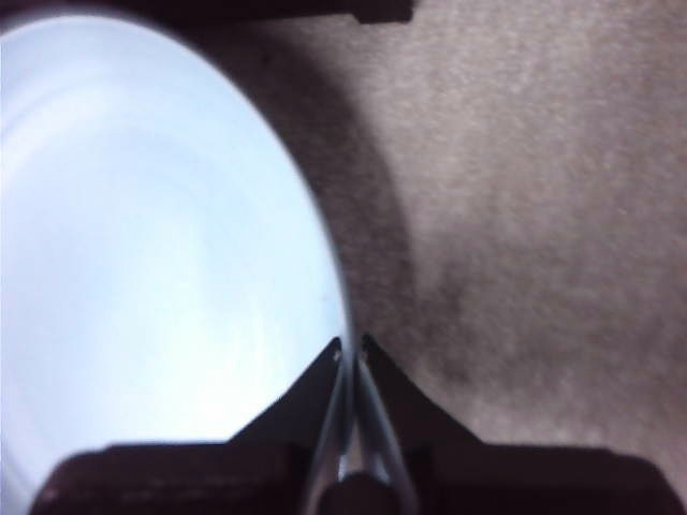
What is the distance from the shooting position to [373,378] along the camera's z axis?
104 millimetres

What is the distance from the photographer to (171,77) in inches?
6.35

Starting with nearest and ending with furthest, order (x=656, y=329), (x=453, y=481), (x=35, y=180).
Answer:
1. (x=453, y=481)
2. (x=656, y=329)
3. (x=35, y=180)

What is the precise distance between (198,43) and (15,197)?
0.313 feet

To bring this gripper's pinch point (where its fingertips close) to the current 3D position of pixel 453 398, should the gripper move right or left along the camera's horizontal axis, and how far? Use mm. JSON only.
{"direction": "right", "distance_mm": 28}

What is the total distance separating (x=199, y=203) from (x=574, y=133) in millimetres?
117

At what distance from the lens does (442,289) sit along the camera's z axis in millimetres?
138

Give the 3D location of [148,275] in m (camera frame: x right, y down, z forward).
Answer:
(-0.074, 0.007, 0.176)

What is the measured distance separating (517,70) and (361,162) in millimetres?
50

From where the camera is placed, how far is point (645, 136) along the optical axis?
4.60 inches

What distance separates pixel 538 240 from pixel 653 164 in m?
0.031

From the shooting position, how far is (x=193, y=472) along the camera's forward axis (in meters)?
0.054

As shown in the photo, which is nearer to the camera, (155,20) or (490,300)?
(490,300)

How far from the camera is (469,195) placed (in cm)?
13.5

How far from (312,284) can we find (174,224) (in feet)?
0.188

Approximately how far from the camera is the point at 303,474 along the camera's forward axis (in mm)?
69

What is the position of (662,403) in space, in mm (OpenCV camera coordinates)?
(74, 35, 116)

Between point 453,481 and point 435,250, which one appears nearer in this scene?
point 453,481

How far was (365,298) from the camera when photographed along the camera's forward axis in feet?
0.488

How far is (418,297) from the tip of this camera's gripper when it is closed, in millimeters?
31

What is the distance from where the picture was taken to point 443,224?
13.8cm

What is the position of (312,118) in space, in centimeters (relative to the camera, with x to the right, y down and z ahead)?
(-1.3, -4.4, 15.4)

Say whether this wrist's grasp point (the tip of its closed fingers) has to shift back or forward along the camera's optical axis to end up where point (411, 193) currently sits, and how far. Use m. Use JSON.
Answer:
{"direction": "forward", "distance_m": 0.018}

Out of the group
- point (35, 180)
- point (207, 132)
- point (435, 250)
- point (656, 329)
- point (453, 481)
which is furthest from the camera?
point (35, 180)

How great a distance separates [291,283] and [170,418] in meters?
0.071

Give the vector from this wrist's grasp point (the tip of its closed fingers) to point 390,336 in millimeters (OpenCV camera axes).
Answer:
(10, -5, 22)

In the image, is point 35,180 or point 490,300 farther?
point 35,180
